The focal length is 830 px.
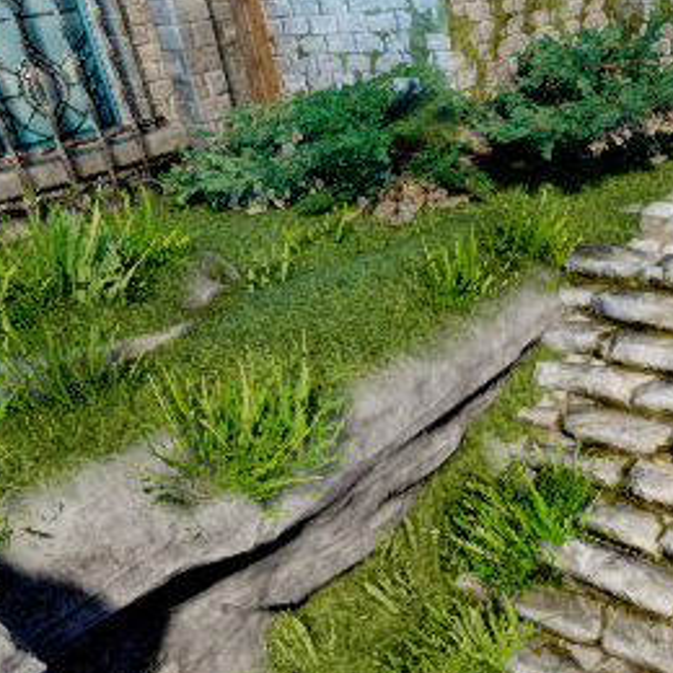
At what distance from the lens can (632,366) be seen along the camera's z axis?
6246 millimetres

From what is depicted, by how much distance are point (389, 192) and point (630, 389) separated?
3.42m

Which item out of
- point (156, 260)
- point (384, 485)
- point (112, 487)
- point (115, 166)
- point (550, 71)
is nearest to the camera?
point (112, 487)

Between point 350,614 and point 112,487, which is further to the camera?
point 350,614

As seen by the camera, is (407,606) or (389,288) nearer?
(407,606)

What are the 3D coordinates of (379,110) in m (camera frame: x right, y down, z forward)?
(0.48, -2.14, 8.29)

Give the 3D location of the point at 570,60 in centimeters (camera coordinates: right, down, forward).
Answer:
(224, -258, 782)

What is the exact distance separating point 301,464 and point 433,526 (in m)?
1.34

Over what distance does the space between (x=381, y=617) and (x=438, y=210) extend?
4.09m

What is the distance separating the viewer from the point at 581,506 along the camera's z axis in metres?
5.78

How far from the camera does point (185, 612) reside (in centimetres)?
549

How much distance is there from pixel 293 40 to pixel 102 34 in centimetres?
201

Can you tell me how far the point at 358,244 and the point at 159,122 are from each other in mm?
3100

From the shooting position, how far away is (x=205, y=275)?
7.17m

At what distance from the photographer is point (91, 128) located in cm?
943

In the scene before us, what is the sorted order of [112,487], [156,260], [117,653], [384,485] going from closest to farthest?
[112,487]
[117,653]
[384,485]
[156,260]

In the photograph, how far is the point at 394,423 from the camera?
547cm

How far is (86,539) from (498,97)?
6003mm

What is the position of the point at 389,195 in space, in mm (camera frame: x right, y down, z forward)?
(591, -1376, 8517)

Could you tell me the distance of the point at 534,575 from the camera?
574cm

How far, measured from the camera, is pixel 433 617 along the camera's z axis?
5432 millimetres

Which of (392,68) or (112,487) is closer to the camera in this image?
(112,487)

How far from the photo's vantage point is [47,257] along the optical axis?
630cm
